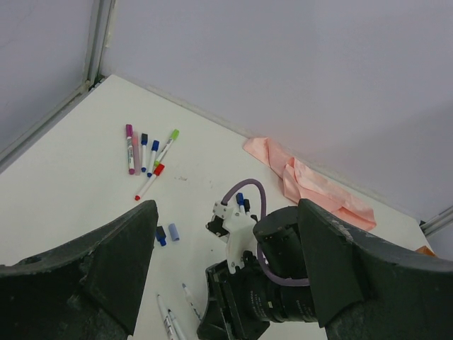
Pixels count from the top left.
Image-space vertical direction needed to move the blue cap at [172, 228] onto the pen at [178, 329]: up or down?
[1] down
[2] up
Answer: [1] down
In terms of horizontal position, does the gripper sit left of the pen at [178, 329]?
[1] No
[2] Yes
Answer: [1] No
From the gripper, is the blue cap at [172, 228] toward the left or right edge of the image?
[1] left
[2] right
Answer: [1] left
